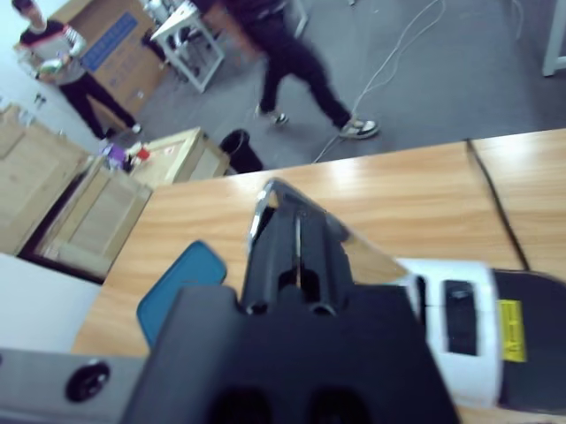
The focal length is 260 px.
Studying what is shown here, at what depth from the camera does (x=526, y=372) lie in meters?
0.182

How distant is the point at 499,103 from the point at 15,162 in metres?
2.065

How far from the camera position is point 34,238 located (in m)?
0.804

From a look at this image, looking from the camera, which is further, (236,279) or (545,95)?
(545,95)

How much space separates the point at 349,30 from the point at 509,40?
134.7 centimetres

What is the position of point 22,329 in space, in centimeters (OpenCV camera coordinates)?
(-69.9, 27.5, 65.9)

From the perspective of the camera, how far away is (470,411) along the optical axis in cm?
30.4

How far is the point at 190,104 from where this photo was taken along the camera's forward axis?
322.6 cm

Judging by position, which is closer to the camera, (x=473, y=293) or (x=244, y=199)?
(x=473, y=293)

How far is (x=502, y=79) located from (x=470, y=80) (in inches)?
6.12

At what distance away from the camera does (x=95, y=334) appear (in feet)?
2.249

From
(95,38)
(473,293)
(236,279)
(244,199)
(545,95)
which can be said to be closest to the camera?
(473,293)

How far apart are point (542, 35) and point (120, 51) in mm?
4718

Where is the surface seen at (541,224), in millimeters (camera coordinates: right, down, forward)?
(355, 0, 363)

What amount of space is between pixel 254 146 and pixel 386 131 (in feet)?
3.417

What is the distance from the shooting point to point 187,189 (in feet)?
2.731

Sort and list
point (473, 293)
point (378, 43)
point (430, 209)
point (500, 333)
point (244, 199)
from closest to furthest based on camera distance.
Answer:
point (473, 293) < point (500, 333) < point (430, 209) < point (244, 199) < point (378, 43)

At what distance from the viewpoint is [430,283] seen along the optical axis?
0.192 meters

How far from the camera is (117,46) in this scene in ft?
12.042

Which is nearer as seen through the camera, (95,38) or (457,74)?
(457,74)

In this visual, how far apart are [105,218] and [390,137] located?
1.498 m

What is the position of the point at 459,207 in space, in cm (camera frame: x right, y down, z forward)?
(27.7, -2.9, 42.9)

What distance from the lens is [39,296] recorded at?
697mm
